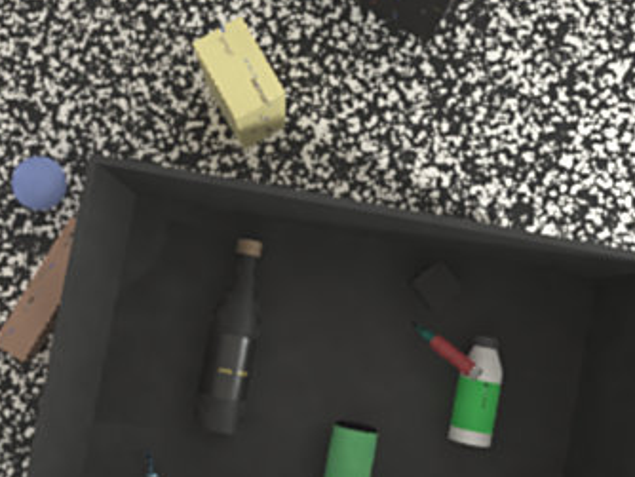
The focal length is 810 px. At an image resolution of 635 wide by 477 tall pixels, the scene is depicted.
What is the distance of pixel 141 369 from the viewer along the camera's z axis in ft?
3.283

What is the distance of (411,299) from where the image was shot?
1.022 meters

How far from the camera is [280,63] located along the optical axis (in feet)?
3.439

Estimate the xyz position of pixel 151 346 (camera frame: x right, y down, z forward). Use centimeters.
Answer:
(-20.9, 13.7, 100.4)

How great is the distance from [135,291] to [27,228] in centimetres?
16.3

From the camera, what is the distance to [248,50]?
0.884 metres

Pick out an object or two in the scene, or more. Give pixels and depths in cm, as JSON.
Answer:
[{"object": "bottle", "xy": [478, 396], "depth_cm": 96.5}, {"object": "ball", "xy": [38, 183], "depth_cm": 95.7}, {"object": "box", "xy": [38, 303], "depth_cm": 96.9}]

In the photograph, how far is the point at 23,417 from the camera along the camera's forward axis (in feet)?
3.256

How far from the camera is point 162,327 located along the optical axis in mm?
1007

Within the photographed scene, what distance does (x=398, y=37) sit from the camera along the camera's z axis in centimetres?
105.7

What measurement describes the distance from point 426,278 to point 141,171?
36.9 cm

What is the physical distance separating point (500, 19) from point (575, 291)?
0.354 m

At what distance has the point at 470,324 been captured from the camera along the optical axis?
3.351 ft

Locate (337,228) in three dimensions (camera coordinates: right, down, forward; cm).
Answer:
(2.4, -1.1, 100.0)
